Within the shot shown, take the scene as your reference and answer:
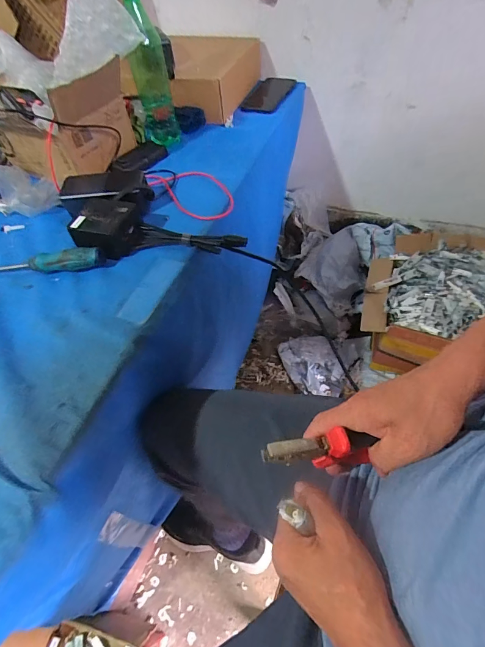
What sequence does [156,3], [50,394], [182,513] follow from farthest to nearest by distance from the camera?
1. [156,3]
2. [182,513]
3. [50,394]

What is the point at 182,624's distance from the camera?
731mm

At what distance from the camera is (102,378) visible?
0.38 metres

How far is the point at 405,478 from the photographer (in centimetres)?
28.1

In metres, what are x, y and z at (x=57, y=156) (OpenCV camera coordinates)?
(-0.301, -0.271, 0.554)

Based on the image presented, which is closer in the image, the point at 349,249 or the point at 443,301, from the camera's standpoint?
the point at 443,301

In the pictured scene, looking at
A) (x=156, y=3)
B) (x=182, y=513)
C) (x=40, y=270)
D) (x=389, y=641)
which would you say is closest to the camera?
(x=389, y=641)

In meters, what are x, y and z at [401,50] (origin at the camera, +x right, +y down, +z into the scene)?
(0.337, -0.580, 0.726)

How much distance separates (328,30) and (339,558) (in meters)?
0.98

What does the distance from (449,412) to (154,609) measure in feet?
2.72

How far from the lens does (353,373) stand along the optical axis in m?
1.05

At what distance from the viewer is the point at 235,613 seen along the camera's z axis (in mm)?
735

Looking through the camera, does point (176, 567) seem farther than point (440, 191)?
No

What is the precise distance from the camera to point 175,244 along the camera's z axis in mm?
494

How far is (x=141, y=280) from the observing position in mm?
455

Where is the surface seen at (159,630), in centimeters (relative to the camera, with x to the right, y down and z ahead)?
(-17.9, 65.6, 73.1)

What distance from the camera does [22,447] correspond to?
0.34m

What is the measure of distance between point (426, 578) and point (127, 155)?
726 millimetres

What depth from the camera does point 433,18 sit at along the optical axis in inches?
26.30

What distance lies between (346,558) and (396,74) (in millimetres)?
925

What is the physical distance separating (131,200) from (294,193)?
0.64m

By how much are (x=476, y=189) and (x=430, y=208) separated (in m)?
0.11

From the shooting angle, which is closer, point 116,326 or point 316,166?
point 116,326
